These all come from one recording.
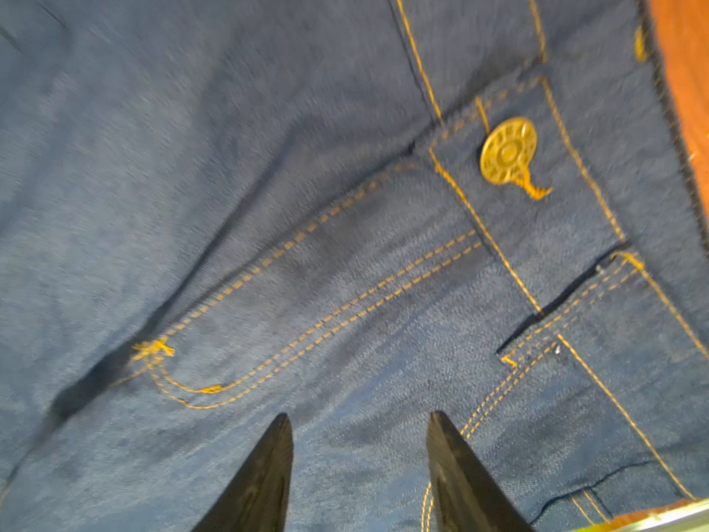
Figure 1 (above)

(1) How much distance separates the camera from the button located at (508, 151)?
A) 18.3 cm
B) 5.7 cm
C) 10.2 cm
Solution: C
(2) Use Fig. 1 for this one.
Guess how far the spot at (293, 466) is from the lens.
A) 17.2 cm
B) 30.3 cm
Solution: A
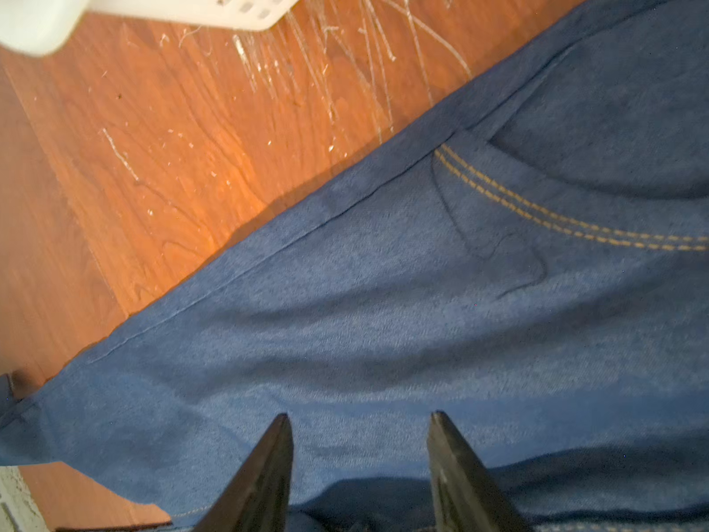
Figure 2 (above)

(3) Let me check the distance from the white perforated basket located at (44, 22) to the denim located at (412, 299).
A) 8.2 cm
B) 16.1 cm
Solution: B
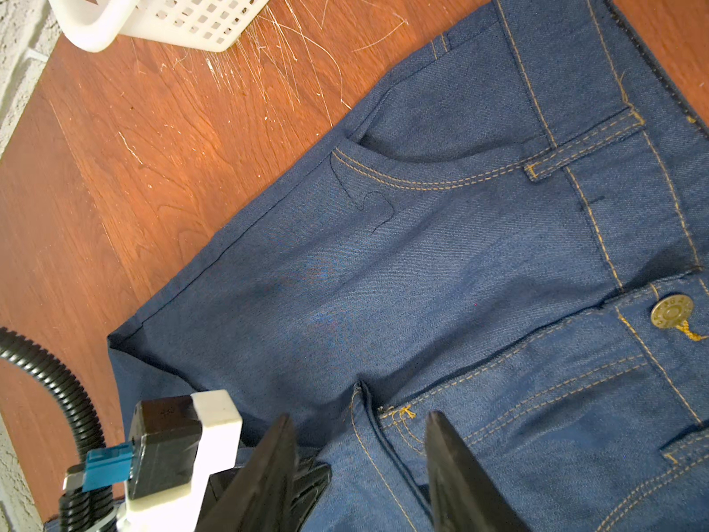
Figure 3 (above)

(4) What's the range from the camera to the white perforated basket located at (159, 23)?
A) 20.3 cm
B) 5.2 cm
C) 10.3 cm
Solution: A
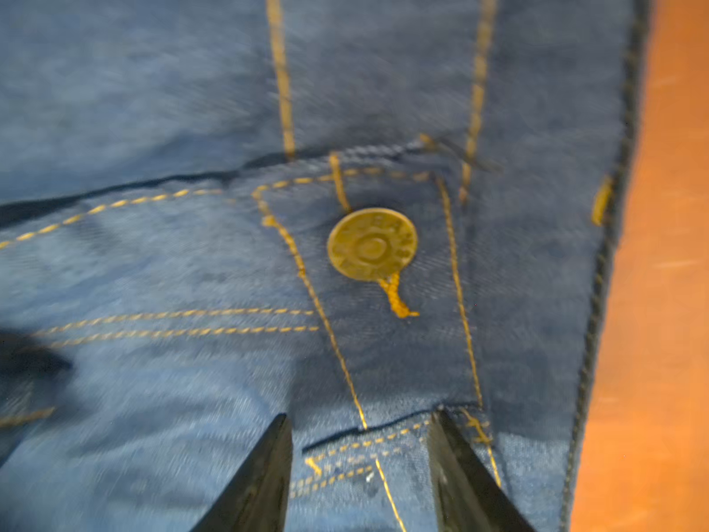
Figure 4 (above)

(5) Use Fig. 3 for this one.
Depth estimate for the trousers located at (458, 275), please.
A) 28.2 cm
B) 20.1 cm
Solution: B
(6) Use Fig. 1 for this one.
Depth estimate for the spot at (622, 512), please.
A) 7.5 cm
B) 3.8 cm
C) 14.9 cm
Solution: C
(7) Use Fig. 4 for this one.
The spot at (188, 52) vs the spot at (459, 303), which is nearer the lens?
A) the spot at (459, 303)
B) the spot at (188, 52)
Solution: B
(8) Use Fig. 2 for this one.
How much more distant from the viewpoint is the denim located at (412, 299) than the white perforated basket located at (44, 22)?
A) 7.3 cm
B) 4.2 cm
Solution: A
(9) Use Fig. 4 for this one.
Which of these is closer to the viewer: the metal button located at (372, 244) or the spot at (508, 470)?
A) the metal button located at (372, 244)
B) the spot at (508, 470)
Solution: A
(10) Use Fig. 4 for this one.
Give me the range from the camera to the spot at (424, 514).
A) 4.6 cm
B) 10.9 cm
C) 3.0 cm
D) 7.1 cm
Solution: B
